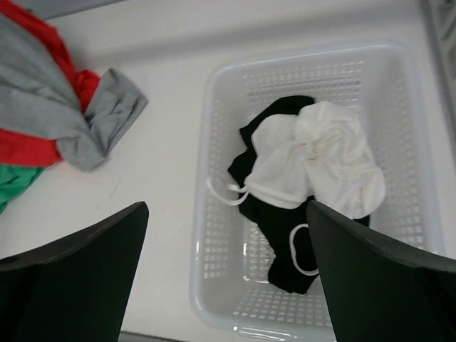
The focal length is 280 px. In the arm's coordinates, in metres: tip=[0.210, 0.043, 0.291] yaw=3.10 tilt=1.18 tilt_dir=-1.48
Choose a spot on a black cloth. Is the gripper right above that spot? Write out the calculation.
Black cloth: pixel (276, 222)
Going straight down, the gripper lands at: (279, 234)
Gap right in the picture ≈ -0.004 m
Gap up in the picture ≈ 0.015 m
Picture right, in the arm's axes = (cos(yaw), sin(yaw)) = (cos(3.10), sin(3.10)) = (-0.999, 0.042)
Picture up, in the arm's axes = (-sin(yaw), cos(yaw)) = (-0.042, -0.999)
Move = gap right × picture right + gap up × picture up = -0.004 × (-0.999, 0.042) + 0.015 × (-0.042, -0.999) = (0.003, -0.015) m
Target = tip + move = (0.210, 0.043) + (0.003, -0.015) = (0.213, 0.028) m
Length of the move = √(0.003² + (-0.015)²) = 0.015 m
Lined up (within 0.02 m)? 0.015 < 0.02, so yes
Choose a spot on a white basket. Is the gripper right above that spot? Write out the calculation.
White basket: pixel (372, 80)
Going straight down, the gripper lands at: (279, 234)
Gap right in the picture ≈ 0.137 m
Gap up in the picture ≈ 0.208 m
Picture right, in the arm's axes = (cos(yaw), sin(yaw)) = (cos(3.10), sin(3.10)) = (-0.999, 0.042)
Picture up, in the arm's axes = (-sin(yaw), cos(yaw)) = (-0.042, -0.999)
Move = gap right × picture right + gap up × picture up = 0.137 × (-0.999, 0.042) + 0.208 × (-0.042, -0.999) = (-0.146, -0.202) m
Target = tip + move = (0.210, 0.043) + (-0.146, -0.202) = (0.064, -0.159) m
Length of the move = √((-0.146)² + (-0.202)²) = 0.249 m
Lined up (within 0.02 m)? 0.249 ≥ 0.02, so no
